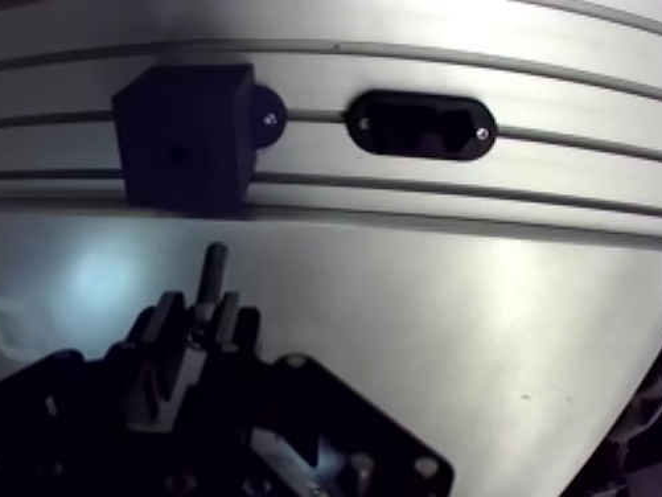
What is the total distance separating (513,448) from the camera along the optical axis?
53.5cm

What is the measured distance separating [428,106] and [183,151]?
0.159 meters

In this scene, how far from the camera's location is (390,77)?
0.324 metres

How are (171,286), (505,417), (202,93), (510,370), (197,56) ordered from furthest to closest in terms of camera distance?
(505,417) → (510,370) → (171,286) → (197,56) → (202,93)

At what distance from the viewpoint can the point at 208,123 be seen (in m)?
0.275

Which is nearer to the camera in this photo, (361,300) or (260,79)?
(260,79)

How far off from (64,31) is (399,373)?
0.410m

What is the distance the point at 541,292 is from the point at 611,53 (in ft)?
0.675

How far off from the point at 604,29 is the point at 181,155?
29.6cm

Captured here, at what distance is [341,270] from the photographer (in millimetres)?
402

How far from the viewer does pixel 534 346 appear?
443mm

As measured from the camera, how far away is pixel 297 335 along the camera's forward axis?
44.3 centimetres

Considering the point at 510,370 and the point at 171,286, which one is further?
the point at 510,370

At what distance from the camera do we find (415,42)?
309 mm

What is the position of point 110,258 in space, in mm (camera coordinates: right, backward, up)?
(-188, -405, -8)

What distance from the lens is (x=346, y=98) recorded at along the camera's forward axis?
0.334 metres

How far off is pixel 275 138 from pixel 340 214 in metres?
0.079

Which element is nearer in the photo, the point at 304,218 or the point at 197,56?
the point at 197,56

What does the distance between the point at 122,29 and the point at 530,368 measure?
0.457 meters

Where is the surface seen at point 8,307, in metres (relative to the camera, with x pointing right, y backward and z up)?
(-0.332, -0.444, -0.060)

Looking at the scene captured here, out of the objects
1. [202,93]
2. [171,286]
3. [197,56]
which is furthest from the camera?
[171,286]

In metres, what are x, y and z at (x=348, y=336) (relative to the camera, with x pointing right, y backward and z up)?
(0.015, -0.442, -0.077)

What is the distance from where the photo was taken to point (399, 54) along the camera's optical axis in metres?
0.320
